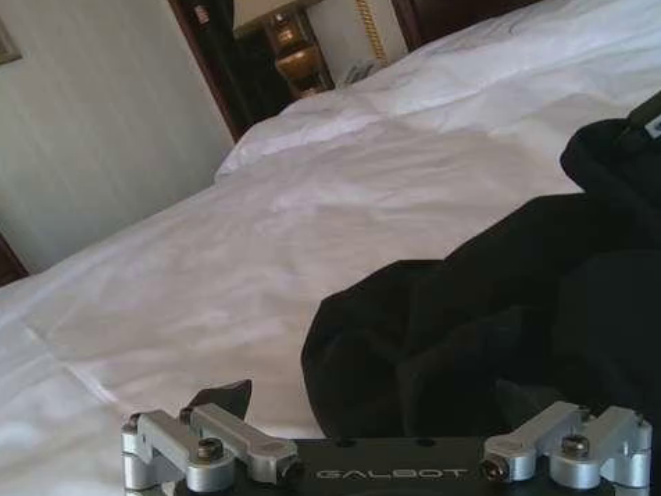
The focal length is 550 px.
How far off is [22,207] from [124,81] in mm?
933

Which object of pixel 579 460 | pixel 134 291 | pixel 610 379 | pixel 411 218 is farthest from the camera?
pixel 134 291

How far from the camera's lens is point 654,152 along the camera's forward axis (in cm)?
31.4

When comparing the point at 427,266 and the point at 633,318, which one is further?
the point at 427,266

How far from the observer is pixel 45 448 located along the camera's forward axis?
1.490 ft

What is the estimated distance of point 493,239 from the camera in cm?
33.8

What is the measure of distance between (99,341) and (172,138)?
3.023 metres

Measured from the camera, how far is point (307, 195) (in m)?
0.838

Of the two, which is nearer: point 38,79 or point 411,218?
point 411,218

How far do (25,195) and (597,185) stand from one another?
3.202 meters

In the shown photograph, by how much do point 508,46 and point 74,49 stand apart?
2.846 m

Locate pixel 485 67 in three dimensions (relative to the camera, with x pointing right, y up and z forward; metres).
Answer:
(0.287, 0.334, 1.015)

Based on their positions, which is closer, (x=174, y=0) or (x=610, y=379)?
(x=610, y=379)

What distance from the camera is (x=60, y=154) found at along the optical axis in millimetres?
3066

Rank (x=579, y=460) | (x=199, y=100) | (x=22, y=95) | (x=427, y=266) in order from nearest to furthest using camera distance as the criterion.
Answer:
(x=579, y=460), (x=427, y=266), (x=22, y=95), (x=199, y=100)

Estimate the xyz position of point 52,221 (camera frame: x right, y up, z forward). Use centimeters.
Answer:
(-153.0, 14.4, 304.2)

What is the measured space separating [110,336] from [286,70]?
2.050 metres

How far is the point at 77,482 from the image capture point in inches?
15.05

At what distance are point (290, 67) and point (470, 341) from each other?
2393 millimetres

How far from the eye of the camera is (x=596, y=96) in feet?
2.446

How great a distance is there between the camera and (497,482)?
0.127 meters

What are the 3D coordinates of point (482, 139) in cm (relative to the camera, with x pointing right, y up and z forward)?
(21.7, 15.4, 78.0)

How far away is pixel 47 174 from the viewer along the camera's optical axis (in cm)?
302.8
